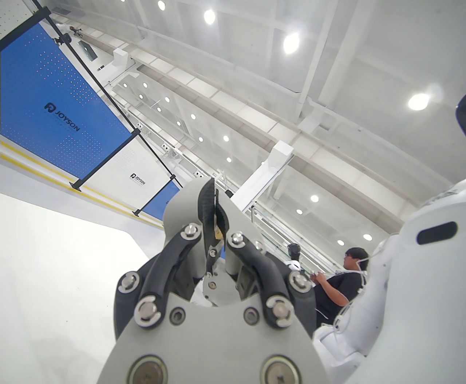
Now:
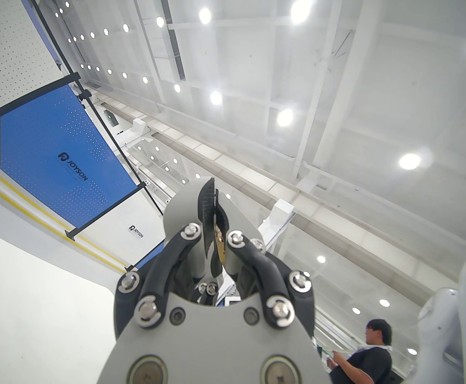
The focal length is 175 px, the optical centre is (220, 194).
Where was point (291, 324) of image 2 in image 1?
on the gripper
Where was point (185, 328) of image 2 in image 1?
on the gripper
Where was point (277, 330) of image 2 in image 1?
on the gripper
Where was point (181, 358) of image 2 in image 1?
on the gripper
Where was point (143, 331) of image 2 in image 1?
on the gripper
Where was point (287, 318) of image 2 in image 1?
on the gripper
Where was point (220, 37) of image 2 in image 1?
out of view
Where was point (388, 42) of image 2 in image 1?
out of view
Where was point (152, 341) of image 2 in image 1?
on the gripper
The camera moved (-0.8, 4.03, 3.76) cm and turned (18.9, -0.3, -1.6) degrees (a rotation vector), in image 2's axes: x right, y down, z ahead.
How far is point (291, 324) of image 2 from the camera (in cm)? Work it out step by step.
Same point in image 1: it moves with the camera, so can't triangulate
Estimated depth ≈ 6.1 cm
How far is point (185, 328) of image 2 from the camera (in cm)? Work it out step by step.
Same point in image 1: it moves with the camera, so can't triangulate
Estimated depth ≈ 6.3 cm
